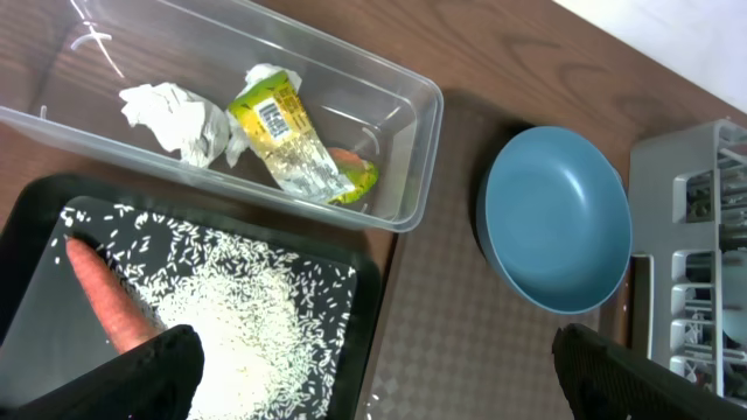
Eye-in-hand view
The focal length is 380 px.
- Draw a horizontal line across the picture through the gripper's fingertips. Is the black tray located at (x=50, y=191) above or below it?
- Above
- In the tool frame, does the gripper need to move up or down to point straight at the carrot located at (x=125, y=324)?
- Down
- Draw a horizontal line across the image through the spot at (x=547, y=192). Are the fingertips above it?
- Nope
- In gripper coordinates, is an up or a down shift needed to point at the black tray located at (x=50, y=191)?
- Down
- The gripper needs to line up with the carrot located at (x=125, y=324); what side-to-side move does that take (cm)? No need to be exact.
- Left: 19 centimetres
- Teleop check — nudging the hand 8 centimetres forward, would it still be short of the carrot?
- Yep
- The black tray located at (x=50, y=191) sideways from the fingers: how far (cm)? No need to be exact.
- Left: 25 centimetres
